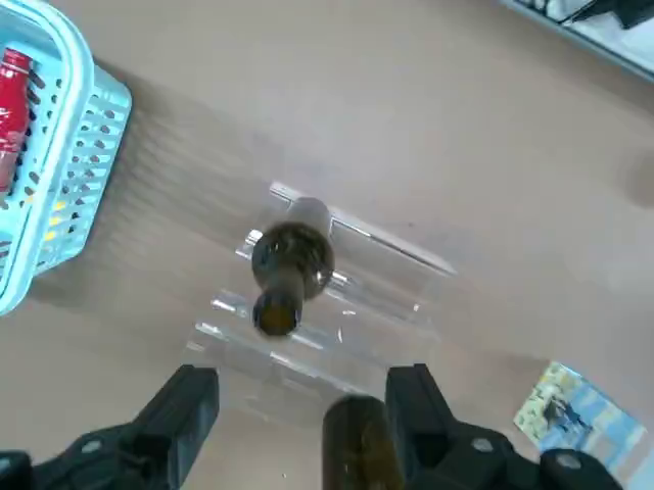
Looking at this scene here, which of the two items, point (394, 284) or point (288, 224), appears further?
point (394, 284)

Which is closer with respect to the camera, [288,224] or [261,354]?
[288,224]

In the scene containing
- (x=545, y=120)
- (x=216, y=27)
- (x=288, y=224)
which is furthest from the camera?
(x=545, y=120)

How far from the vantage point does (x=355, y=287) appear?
0.585m

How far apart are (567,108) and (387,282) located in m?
0.350

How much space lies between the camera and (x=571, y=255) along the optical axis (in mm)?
588

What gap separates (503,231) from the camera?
0.577 m

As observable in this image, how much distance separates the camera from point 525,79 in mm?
537

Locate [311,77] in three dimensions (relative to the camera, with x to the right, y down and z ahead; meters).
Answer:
(-0.025, -0.231, 0.527)

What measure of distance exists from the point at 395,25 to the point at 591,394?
0.570m

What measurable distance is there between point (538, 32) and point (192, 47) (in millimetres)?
461

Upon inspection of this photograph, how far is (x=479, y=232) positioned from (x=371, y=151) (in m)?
0.197

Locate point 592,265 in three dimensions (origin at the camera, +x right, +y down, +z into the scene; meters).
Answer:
(0.396, 0.025, 0.592)

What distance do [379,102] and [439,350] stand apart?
1.241ft

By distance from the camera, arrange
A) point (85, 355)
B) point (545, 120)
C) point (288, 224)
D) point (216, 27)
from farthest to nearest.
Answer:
1. point (85, 355)
2. point (545, 120)
3. point (216, 27)
4. point (288, 224)

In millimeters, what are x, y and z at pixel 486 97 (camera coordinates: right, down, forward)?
(215, -209, 540)

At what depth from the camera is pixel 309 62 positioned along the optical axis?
0.524 m

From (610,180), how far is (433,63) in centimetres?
30.9

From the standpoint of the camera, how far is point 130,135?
21.01 inches

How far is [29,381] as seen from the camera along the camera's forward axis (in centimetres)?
59.5

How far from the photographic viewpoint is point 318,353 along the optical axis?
60.3cm

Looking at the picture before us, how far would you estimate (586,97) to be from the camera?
545 mm

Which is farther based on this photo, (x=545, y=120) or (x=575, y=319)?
(x=575, y=319)
